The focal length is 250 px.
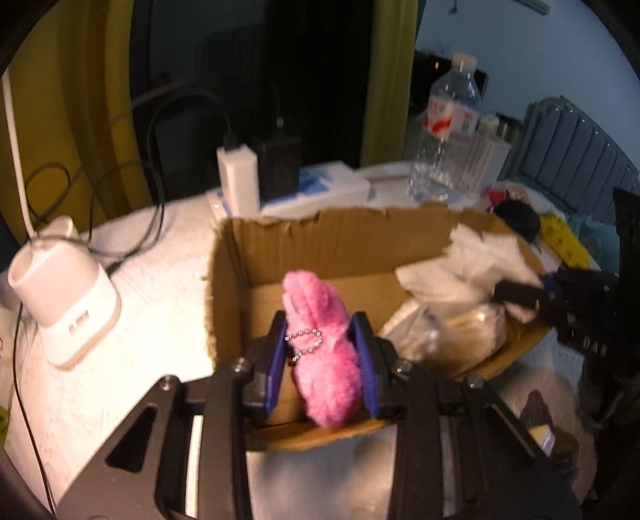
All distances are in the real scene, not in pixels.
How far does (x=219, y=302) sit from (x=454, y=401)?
0.385 feet

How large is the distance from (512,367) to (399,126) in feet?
3.24

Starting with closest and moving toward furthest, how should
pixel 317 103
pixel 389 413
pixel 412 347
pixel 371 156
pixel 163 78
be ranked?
pixel 389 413 → pixel 412 347 → pixel 163 78 → pixel 317 103 → pixel 371 156

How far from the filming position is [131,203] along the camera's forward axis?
13.01 inches

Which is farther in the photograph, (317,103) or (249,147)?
(317,103)

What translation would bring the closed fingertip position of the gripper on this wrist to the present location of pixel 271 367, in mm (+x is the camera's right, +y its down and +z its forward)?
(-16, 4, -51)

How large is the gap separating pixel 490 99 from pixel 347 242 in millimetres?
2074

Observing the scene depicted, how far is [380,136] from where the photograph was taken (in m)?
0.85

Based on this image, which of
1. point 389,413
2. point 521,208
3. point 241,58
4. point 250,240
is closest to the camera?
point 389,413

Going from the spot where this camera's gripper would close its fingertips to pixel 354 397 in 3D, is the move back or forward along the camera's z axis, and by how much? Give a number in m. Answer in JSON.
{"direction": "back", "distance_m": 0.050}

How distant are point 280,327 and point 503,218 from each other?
354mm

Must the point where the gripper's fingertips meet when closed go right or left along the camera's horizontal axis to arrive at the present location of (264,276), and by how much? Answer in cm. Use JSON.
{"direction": "left", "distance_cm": 4.1}

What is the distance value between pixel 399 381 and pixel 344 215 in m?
0.12

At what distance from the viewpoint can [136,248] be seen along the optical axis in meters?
0.20

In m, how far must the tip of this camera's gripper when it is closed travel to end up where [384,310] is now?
0.08

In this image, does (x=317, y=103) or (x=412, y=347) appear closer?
(x=412, y=347)

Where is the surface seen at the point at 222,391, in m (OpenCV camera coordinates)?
(-0.029, 0.041, 0.064)

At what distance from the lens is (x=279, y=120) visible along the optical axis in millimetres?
208

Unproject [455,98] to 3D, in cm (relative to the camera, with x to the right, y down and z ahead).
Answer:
(16.1, -18.8, 20.9)

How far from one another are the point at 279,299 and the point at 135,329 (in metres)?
0.12

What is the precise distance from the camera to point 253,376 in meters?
0.08

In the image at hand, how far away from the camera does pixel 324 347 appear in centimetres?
9.1

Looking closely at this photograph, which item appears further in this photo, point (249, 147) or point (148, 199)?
point (148, 199)

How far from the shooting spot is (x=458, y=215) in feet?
0.63

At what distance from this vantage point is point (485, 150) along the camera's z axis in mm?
308

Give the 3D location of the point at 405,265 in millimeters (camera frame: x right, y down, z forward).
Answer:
(79, 6, 214)

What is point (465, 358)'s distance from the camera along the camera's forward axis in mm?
109
